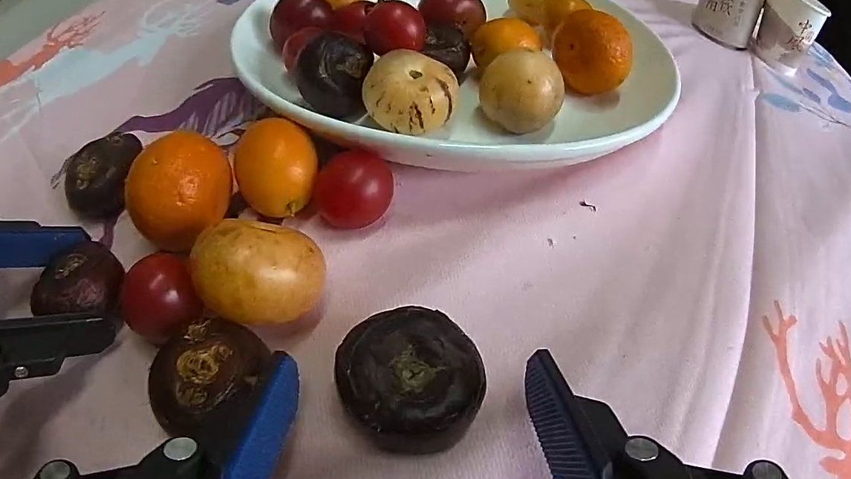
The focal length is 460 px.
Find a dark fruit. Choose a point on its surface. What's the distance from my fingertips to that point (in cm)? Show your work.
Where the fingertips would meet: at (418, 369), depth ~ 12.9 cm
Dark fruit: at (408, 368), depth ~ 11.5 cm
Forward = object depth - fingertip depth = 11.5 - 12.9 = -1.4 cm
Right of the fingertips ~ -0.3 cm
Down from the fingertips ~ -0.4 cm
Total distance = sqrt(forward**2 + right**2 + down**2) = sqrt((-1.4)**2 + (-0.3)**2 + (-0.4)**2) = 1.5 cm
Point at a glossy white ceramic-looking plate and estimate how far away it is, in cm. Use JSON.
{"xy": [486, 147], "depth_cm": 15.8}
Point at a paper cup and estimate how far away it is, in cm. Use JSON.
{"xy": [775, 36], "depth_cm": 30.2}
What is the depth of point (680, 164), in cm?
21.0
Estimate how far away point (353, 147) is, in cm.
17.6
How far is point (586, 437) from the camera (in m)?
0.081
